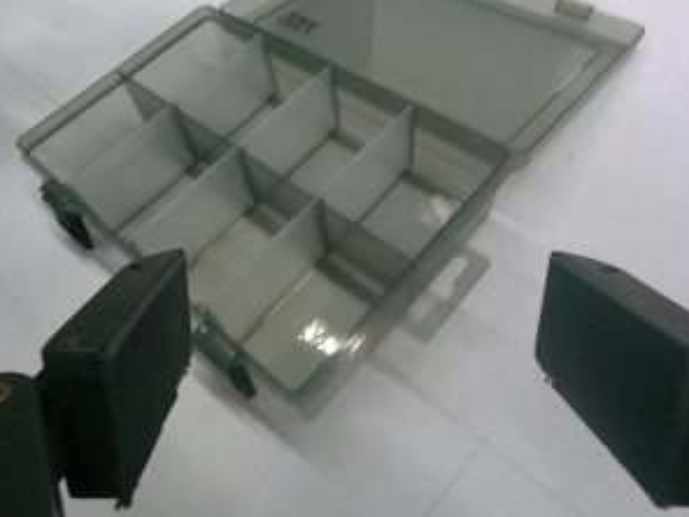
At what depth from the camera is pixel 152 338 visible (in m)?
0.080

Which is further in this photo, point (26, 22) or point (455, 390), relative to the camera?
point (26, 22)

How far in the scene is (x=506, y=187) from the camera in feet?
0.816

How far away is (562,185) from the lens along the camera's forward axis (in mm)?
247

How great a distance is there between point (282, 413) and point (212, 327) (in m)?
0.051

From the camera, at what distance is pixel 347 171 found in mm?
211

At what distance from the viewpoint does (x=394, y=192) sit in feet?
0.825

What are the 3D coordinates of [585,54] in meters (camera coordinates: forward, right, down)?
(0.287, 0.133, -0.113)

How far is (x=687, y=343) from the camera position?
0.070 meters

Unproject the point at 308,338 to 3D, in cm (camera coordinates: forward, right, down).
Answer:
(21.8, -1.6, 3.5)

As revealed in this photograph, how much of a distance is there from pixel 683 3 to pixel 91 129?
0.342m

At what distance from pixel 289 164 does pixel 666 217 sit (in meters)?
0.177

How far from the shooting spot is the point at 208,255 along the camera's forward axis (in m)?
0.244

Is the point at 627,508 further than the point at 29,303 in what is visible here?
No

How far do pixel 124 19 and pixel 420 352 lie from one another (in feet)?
1.047

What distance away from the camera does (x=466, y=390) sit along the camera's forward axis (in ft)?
0.664

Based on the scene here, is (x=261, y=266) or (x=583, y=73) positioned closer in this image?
(x=261, y=266)

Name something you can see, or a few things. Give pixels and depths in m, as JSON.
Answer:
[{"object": "box", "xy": [122, 68], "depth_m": 0.260}]
